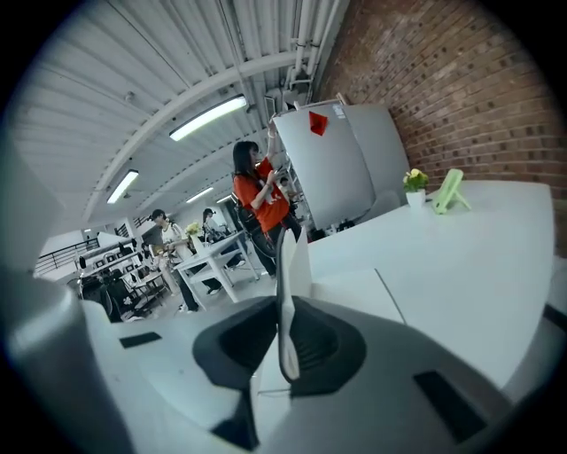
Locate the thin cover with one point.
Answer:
[284,264]

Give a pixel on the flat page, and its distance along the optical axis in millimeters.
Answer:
[359,293], 226 millimeters

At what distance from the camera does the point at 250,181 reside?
0.98 m

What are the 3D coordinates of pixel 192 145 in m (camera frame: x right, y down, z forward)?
(-2.047, -1.840, 2.384)

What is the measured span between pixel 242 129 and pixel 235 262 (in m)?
3.19

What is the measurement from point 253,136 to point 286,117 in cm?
299.0

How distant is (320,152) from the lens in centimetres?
82.0

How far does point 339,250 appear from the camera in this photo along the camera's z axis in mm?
423

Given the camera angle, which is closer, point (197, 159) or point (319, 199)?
point (319, 199)

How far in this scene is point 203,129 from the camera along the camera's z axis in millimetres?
2074

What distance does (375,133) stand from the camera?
0.83 metres

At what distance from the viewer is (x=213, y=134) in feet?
7.82

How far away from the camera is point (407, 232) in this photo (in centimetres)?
32.8

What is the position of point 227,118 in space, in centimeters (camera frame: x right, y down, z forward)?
(-113.5, -218.3, 211.5)

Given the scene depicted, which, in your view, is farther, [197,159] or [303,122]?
[197,159]

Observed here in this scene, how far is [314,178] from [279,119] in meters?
0.47

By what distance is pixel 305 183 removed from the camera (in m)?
0.84

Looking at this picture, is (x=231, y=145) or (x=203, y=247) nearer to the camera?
(x=203, y=247)

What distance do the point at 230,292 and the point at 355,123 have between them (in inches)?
76.07
